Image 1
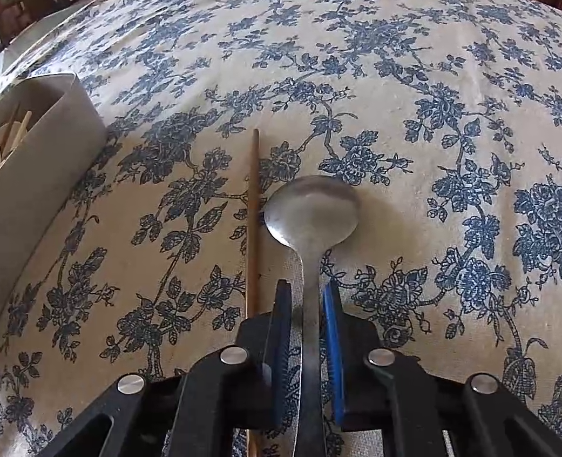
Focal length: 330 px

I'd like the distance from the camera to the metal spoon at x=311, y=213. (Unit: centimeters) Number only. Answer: 15
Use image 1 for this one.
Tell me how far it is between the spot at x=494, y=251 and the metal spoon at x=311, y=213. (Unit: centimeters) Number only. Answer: 9
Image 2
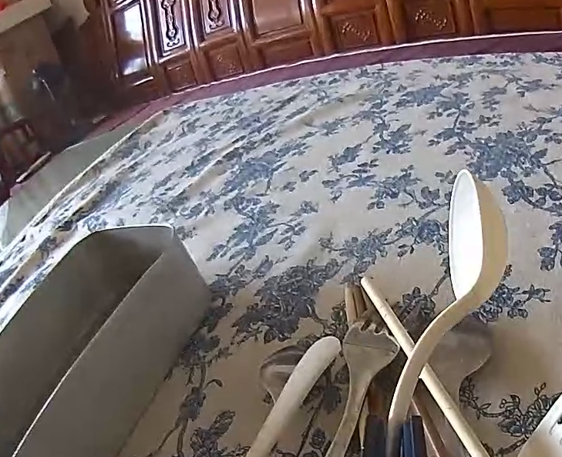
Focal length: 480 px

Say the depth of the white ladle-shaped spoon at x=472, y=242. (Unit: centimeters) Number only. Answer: 14
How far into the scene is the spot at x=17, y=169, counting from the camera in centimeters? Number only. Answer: 177
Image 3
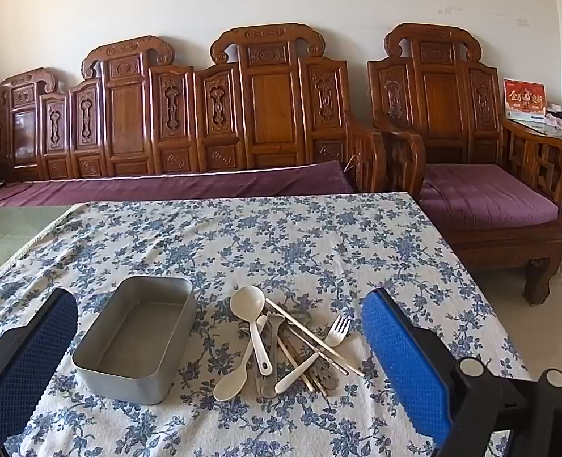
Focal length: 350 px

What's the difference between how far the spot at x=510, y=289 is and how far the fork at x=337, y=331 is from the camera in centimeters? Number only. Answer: 57
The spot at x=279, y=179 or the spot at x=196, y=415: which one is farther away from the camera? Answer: spot at x=279, y=179
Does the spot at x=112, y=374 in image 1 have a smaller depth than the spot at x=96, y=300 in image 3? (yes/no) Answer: Yes.
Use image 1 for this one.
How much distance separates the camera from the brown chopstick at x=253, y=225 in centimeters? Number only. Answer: 15
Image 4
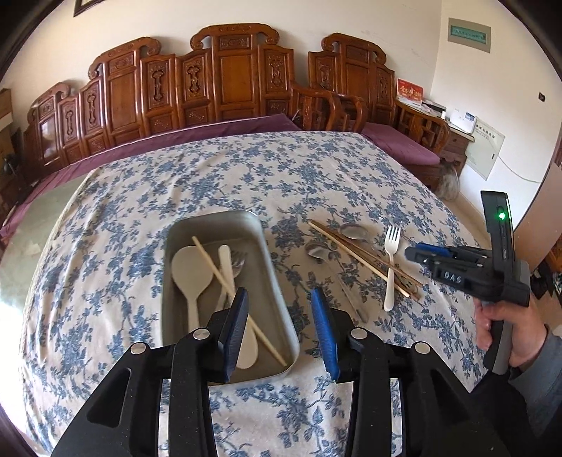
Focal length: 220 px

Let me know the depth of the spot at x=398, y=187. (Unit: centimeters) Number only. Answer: 47
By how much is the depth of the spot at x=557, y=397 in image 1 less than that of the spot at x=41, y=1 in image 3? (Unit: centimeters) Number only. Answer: 121
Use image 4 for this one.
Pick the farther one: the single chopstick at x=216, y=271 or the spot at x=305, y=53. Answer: spot at x=305, y=53
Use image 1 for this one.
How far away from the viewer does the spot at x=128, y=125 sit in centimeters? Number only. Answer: 22
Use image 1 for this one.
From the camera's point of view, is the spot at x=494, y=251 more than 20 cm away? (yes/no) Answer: No.
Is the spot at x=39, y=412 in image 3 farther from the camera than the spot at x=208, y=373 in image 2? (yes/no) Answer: Yes.
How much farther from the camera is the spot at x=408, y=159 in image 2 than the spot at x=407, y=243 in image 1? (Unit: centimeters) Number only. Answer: 23
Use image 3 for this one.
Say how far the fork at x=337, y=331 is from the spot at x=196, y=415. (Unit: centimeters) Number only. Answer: 23
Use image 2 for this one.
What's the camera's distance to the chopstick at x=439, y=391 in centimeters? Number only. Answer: 17
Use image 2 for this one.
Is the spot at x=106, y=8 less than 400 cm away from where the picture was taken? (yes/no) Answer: Yes.
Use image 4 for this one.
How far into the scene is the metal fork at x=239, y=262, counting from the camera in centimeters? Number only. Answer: 28
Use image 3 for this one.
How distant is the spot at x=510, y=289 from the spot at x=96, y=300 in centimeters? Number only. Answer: 127
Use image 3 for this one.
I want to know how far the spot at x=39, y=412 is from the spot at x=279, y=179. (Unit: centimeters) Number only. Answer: 120
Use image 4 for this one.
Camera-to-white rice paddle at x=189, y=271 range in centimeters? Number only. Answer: 25
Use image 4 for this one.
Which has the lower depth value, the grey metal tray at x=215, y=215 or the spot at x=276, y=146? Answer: grey metal tray at x=215, y=215
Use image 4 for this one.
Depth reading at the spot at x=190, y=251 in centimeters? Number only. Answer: 26
